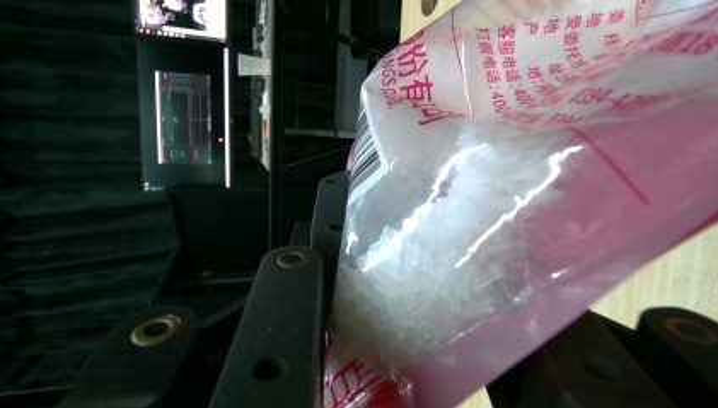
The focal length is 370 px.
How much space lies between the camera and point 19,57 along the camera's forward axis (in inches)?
62.75

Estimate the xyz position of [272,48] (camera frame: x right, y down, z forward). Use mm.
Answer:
(-271, -484, 1152)

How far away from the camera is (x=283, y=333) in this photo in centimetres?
5.8

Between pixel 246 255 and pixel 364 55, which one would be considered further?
pixel 246 255

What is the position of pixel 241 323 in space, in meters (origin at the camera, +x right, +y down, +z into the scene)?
(-0.019, 0.020, 0.060)

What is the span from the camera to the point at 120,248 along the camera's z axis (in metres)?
1.82

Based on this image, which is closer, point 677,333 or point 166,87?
point 677,333

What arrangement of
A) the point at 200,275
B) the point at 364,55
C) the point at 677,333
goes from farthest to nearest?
the point at 200,275 > the point at 364,55 > the point at 677,333

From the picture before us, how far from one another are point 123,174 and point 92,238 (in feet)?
1.12

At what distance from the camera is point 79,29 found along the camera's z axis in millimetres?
1631

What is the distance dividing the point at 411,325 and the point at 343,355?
0.74 inches

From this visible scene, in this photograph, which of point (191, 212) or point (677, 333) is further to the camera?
point (191, 212)

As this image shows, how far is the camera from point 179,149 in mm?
1547

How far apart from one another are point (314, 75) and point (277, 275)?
1.91 meters

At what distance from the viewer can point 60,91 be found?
165.2cm

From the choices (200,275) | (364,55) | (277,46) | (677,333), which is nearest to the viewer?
(677,333)

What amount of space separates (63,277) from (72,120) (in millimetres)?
751

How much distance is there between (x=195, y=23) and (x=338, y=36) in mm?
764

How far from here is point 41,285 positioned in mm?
1755

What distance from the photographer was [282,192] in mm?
1176

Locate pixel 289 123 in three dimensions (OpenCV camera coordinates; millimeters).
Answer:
(-316, -362, 1676)

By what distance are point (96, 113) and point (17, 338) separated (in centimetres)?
114.3

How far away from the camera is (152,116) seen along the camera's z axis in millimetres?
1504
